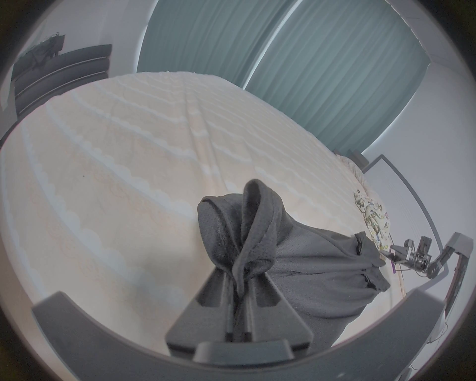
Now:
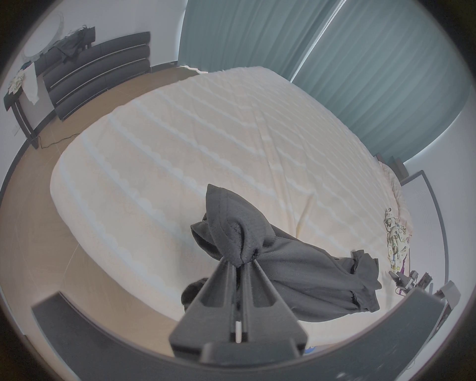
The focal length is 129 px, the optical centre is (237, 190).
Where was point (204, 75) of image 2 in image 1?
[146, 73]
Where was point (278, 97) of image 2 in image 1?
[223, 92]
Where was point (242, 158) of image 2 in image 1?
[157, 126]
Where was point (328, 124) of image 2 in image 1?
[279, 118]
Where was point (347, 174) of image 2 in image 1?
[303, 155]
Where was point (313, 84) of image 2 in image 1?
[265, 89]
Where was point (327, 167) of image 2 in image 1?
[276, 145]
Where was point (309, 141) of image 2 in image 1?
[253, 123]
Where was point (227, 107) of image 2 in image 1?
[158, 93]
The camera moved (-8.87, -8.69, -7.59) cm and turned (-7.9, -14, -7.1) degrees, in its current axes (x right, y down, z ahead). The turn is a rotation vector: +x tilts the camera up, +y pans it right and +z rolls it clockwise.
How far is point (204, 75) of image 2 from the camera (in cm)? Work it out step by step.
Same point in image 1: (146, 73)
Lens distortion: too large to triangulate
Estimated depth ≈ 41.9 cm
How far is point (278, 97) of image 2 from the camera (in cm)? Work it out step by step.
Same point in image 1: (223, 92)
Lens distortion: too large to triangulate
Estimated depth ≈ 53.6 cm
